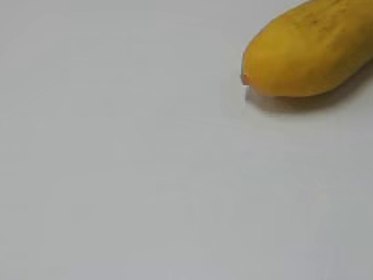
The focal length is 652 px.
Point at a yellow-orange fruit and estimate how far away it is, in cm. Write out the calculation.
Position in the image: (326, 43)
Edges: (295, 7), (351, 78)
Apparent span = √((351 − 295)² + (78 − 7)²) = 90 px
Real span ≈ 6.0 cm
Distance from the camera = focal length × real span / apparent span = 652 × 6.0 / 90 = 43.5 cm
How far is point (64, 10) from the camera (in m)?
0.547
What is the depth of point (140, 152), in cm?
44.1
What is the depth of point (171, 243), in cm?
39.4
